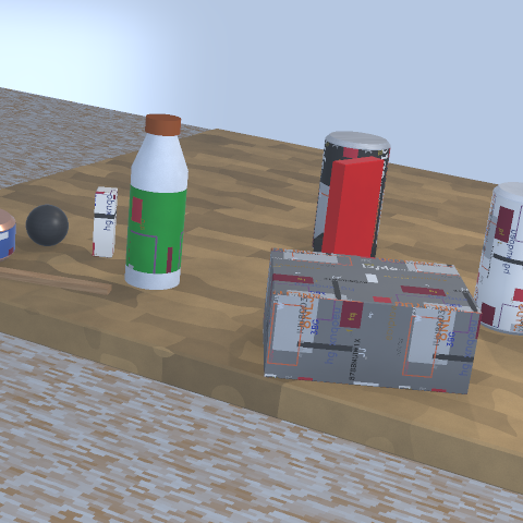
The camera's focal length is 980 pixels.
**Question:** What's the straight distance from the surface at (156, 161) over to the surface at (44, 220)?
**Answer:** 15.3 centimeters.

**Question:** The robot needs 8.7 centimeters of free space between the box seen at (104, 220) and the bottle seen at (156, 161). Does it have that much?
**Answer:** No.

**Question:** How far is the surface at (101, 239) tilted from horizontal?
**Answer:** 90 deg.

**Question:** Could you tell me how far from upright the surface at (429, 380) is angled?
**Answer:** 0 deg.

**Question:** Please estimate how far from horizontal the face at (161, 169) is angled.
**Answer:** 69 deg.

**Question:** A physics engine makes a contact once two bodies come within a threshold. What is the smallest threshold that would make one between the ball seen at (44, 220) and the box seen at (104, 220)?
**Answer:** 2.6 centimeters.

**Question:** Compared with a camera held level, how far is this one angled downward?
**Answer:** 19 deg.

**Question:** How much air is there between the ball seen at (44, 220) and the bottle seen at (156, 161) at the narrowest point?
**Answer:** 8.4 centimeters.

